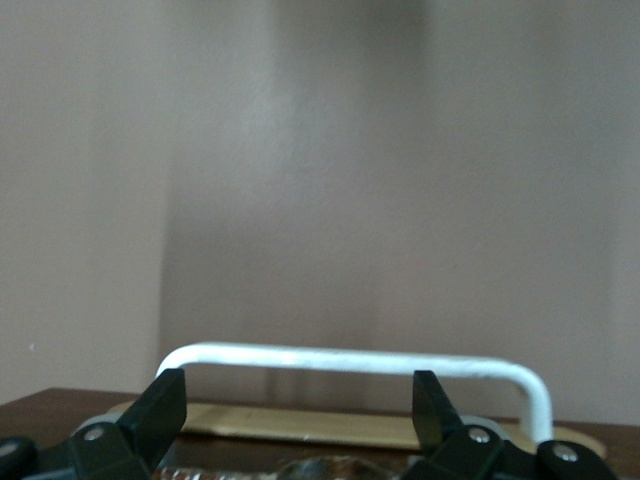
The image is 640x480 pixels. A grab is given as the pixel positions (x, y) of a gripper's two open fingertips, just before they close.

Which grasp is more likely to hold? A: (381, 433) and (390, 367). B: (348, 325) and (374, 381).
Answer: B

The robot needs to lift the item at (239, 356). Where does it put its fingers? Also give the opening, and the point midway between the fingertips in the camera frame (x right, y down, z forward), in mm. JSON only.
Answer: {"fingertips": [[350, 374], [355, 329]], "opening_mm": 34, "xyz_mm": [22, 80, 286]}

